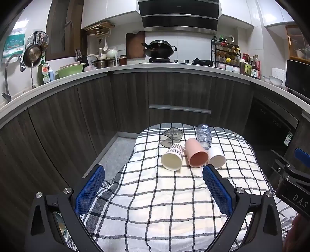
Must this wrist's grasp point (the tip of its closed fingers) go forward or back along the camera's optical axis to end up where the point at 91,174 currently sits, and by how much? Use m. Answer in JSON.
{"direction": "back", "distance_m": 0.048}

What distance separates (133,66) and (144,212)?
3.420 ft

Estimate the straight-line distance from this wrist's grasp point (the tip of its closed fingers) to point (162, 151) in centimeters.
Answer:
36.2

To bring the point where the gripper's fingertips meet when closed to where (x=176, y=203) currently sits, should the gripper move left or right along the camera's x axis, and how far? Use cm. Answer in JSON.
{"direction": "right", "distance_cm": 6.6}

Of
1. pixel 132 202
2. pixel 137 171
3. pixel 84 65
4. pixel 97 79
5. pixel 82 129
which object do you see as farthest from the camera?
pixel 84 65

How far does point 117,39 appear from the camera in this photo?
1.247 m

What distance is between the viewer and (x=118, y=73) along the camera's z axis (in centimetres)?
100.6

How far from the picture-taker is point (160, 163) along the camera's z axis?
427 mm

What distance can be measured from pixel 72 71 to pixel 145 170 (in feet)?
3.664

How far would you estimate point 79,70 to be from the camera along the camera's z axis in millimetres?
929

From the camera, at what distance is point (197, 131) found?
0.529 metres

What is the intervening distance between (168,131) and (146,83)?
67.6 cm

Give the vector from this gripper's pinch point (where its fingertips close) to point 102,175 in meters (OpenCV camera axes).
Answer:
(-0.048, 0.006, -0.031)

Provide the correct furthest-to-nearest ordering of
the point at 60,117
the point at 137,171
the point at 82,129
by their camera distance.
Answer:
the point at 82,129
the point at 60,117
the point at 137,171

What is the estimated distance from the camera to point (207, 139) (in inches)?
18.39

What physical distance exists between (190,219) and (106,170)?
0.927 m

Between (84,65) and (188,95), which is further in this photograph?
(84,65)

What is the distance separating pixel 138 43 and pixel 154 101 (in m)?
0.922

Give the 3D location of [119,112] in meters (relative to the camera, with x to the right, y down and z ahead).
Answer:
(-0.368, -0.197, 1.238)

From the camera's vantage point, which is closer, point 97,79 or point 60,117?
point 60,117

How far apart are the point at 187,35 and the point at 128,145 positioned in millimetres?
1554

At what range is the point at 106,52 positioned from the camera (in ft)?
4.212

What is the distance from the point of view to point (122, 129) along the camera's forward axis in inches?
53.09

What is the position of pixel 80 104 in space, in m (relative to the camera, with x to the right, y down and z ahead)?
(-0.526, -0.192, 0.727)

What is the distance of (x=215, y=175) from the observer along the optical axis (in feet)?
0.286

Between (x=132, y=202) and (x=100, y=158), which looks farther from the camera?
(x=100, y=158)

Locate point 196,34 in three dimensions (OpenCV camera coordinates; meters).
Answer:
(0.545, -1.231, 1.056)
